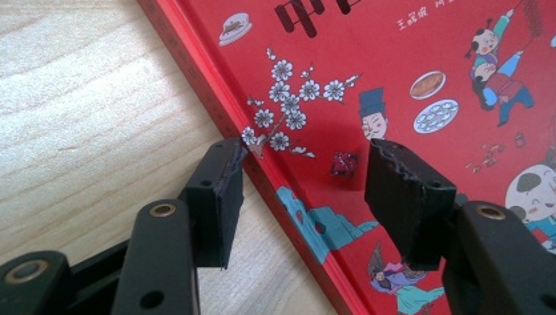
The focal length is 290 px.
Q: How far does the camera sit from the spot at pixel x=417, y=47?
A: Approximately 92 mm.
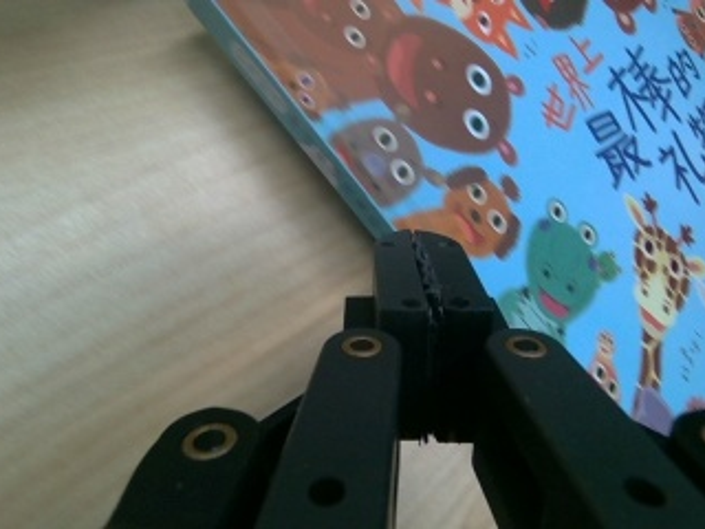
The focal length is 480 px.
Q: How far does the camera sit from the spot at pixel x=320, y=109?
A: Approximately 119 mm.
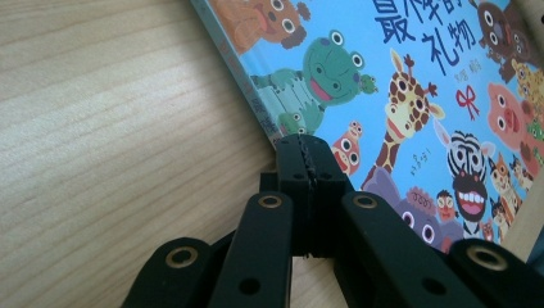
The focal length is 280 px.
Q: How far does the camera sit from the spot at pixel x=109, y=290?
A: Approximately 90 mm.
